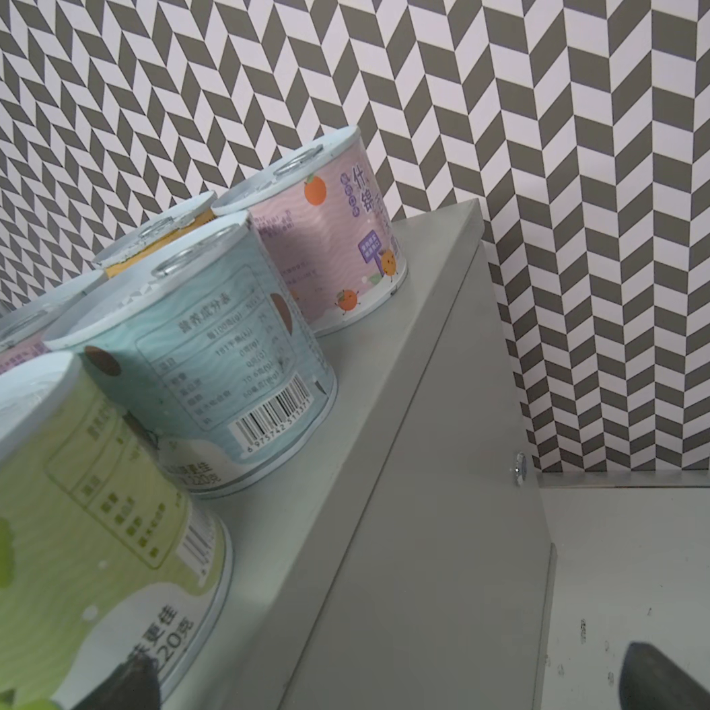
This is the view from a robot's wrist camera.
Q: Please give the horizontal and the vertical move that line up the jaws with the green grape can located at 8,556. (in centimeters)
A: 6.0 cm to the left, then 3.3 cm up.
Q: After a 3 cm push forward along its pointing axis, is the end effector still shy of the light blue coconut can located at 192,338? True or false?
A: True.
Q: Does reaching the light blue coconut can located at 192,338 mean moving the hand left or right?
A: Left.
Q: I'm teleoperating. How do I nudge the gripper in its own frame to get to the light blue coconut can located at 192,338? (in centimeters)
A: 4.4 cm to the left, then 5.1 cm up, then 5.7 cm forward.
